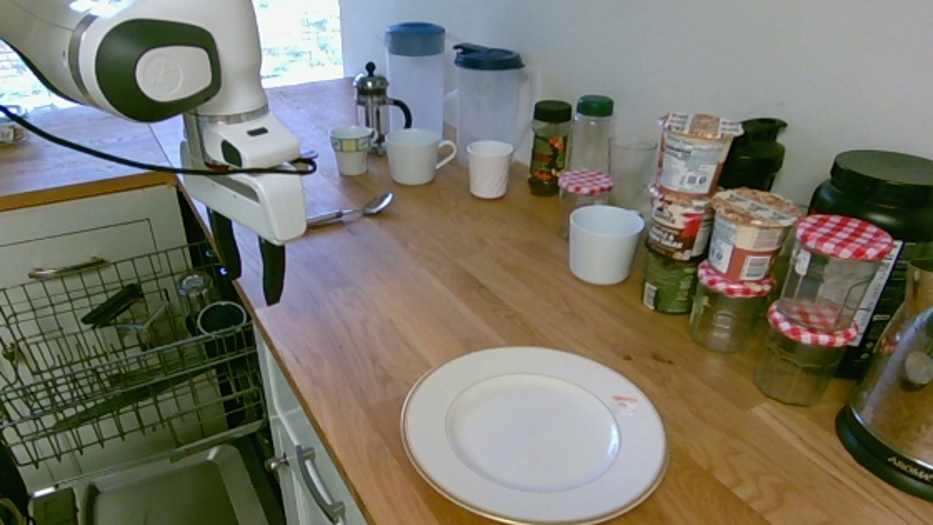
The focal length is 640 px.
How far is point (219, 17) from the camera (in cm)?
58.0
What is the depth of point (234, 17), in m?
0.59
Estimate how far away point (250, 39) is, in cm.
61.0
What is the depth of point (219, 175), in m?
0.70
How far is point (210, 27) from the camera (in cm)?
57.8
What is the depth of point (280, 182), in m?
0.64
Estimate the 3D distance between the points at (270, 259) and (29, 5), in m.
0.31
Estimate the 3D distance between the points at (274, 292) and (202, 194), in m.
0.14
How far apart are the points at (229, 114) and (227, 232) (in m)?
0.18
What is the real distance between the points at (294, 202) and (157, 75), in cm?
16.7
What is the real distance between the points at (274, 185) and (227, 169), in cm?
7.1
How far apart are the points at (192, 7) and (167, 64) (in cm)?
6.2
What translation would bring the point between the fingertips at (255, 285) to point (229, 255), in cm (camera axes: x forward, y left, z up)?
0.3, 3.3, 3.7
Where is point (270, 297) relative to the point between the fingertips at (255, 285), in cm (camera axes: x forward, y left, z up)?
-3.9, -2.8, -1.5
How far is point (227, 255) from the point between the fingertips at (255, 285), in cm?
5.1
